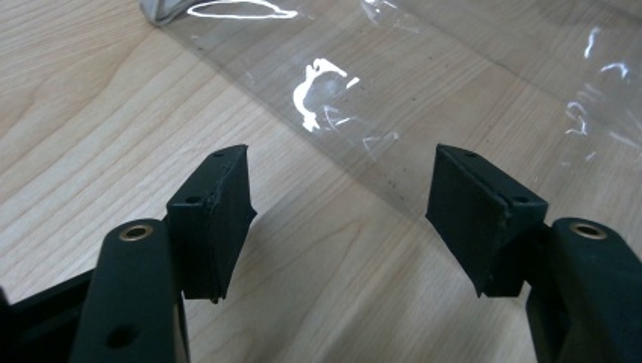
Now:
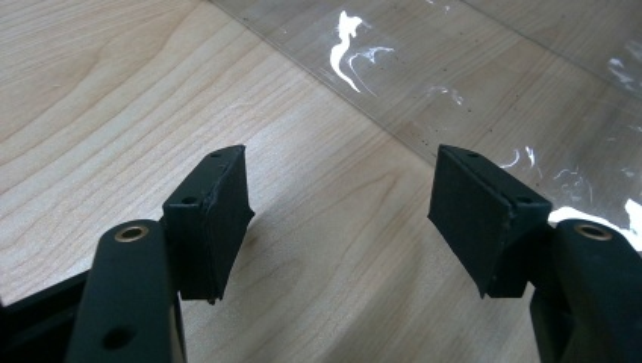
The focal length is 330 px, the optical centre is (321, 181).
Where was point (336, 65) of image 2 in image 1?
[298, 99]
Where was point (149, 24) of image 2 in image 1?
[93, 58]
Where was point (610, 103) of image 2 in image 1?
[584, 131]
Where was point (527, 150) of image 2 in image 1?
hidden
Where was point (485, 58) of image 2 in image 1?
[455, 85]
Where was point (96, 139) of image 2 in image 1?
[25, 195]
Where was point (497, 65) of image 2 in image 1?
[468, 93]
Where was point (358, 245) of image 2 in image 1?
[318, 308]
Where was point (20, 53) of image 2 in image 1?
out of view
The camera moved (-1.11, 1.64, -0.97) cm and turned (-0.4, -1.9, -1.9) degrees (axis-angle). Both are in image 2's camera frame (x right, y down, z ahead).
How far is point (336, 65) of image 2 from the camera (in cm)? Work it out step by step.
In image 1: (298, 99)
Lens distortion: small
With the camera's turn undone = (298, 99) rotated by (0.4, 1.9, 1.9) degrees = (312, 96)
Parallax in y = 96 - 65 = 31 px
Pixels from centre = 96 - 181 = -85 px
Depth = (focal length * move down - pixels from centre * move ahead) / parallax = (330 * 1.64 - (-85) * (-0.97)) / 31 = (541.2 - 82.45) / 31 = 458.75 / 31 = 14.8 cm
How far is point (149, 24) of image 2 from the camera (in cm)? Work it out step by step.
In image 1: (93, 58)
Lens distortion: small
With the camera's turn undone = (93, 58) rotated by (0.4, 1.9, 1.9) degrees = (112, 51)
Parallax in x = 112 - 149 = -37 px
Pixels from centre = 112 - 321 = -209 px
Depth = (focal length * move right - pixels from centre * move ahead) / parallax = (330 * (-1.11) - (-209) * (-0.97)) / (-37) = (-366.3 - 202.73) / (-37) = -569.03 / (-37) = 15.4 cm
